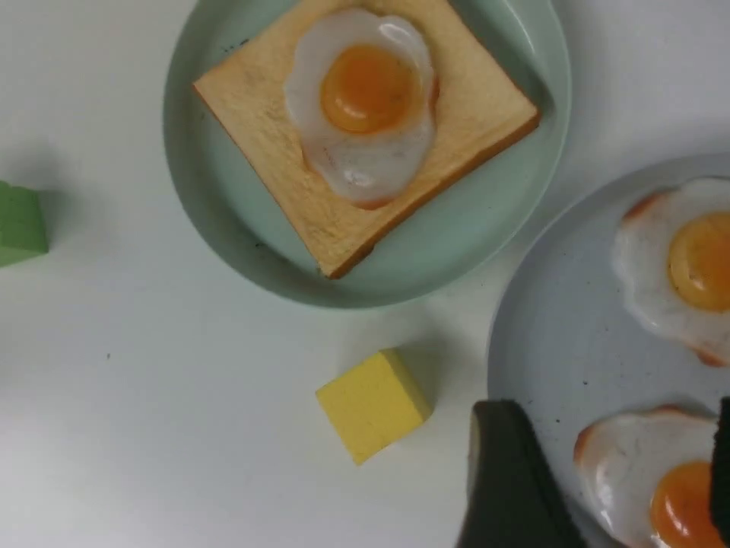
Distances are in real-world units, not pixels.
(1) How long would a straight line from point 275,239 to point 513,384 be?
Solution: 13.1cm
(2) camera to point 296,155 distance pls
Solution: 31.9cm
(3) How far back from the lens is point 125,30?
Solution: 36.4cm
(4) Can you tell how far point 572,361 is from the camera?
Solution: 30.2cm
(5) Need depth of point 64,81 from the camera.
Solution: 36.9cm
